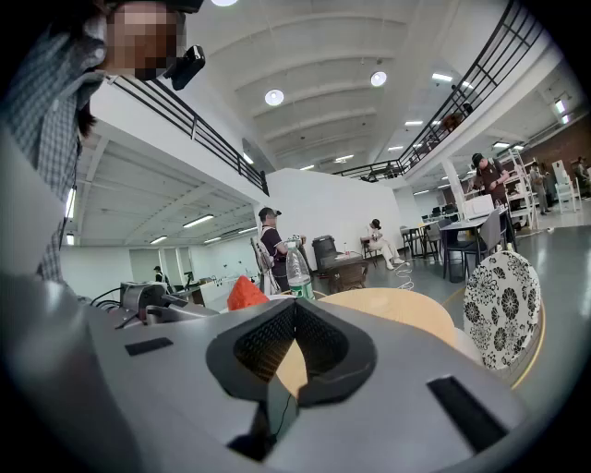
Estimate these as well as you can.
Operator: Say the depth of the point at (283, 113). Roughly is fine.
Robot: About 13 ft.
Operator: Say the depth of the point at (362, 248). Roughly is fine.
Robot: About 12 ft.
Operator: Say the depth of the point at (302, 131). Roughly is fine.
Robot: About 16 ft.
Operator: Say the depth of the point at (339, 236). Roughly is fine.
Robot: About 12 ft.
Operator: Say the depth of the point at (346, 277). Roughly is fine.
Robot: About 5 ft.
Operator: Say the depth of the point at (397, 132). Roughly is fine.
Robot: About 13 ft.
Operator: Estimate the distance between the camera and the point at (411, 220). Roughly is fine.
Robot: About 13 ft.
